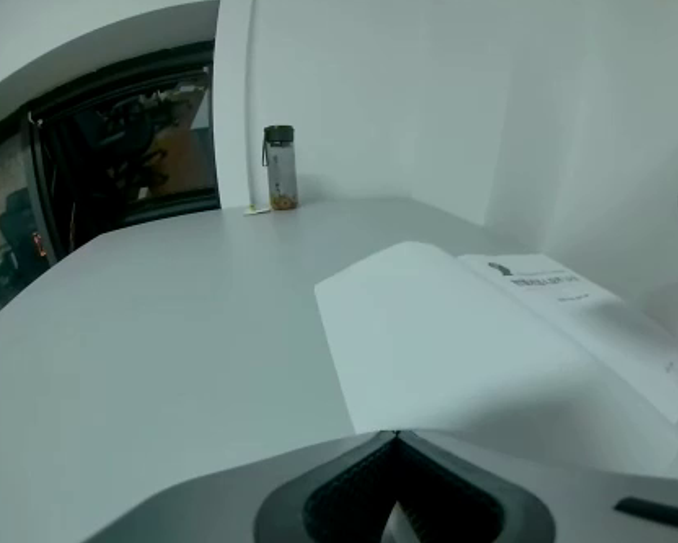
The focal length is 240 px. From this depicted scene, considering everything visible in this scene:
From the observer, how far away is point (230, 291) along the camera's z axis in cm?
25.0

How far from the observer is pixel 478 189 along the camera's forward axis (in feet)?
1.613

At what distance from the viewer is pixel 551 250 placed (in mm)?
510

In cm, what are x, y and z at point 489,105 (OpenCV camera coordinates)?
(29.7, -37.4, 42.9)

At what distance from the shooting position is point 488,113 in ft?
1.432

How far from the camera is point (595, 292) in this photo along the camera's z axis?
0.643 feet

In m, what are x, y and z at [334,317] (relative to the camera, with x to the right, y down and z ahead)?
(-0.004, 0.036, 0.194)

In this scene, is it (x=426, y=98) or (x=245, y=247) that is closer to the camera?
(x=245, y=247)

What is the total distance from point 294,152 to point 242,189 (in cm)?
19.9

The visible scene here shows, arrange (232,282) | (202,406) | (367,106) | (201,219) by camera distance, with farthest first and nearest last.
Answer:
(367,106), (201,219), (232,282), (202,406)

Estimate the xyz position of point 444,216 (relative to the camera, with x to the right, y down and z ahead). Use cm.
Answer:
(24.8, -14.2, 56.3)

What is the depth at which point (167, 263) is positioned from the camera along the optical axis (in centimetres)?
34.2

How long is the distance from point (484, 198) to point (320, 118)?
19.78 inches

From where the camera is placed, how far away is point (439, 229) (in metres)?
0.449

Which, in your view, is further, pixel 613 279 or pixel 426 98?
pixel 426 98

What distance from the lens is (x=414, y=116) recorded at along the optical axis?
716mm

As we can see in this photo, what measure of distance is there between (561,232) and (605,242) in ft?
0.401

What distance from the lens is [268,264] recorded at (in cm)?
30.5

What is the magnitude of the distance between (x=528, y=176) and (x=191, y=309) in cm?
65.4

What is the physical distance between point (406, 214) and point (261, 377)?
0.507 metres

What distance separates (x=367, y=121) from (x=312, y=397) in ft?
2.564

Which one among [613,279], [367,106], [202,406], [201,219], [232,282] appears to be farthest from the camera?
[367,106]

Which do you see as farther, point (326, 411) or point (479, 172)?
point (479, 172)
